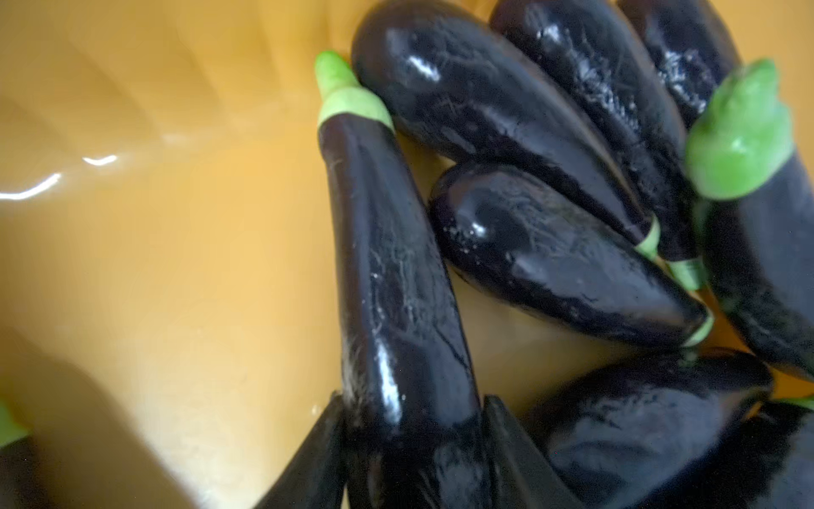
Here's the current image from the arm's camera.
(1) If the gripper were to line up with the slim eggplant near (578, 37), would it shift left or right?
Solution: right
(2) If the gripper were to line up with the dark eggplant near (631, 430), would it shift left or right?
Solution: right
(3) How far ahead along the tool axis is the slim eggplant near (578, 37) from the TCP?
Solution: 2.3 inches
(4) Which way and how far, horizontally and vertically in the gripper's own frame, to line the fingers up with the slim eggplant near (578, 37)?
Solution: right: 2.3 inches, up: 4.2 inches
